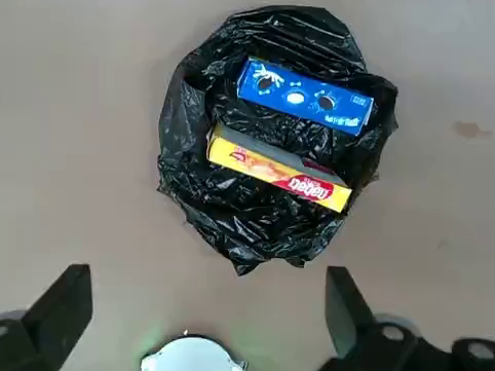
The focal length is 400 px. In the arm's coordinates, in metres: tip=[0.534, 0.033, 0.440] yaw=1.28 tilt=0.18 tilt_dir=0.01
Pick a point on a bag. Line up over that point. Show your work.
Bag: pixel (240, 220)
Going straight down, the gripper lands at: (214, 91)
Gap right in the image ≈ 0.034 m
Gap up in the image ≈ -0.191 m
Image right, in the arm's axes = (cos(yaw), sin(yaw)) = (cos(1.28), sin(1.28)) = (0.287, 0.958)
Image up, in the arm's axes = (-sin(yaw), cos(yaw)) = (-0.958, 0.287)
Move = gap right × image right + gap up × image up = 0.034 × (0.287, 0.958) + (-0.191) × (-0.958, 0.287) = (0.193, -0.022) m
Goal = tip + move = (0.534, 0.033) + (0.193, -0.022) = (0.727, 0.011) m
Distance to move = √(0.193² + (-0.022)²) = 0.194 m
Lined up to begin with (within 0.02 m)? 0.194 ≥ 0.02, so no
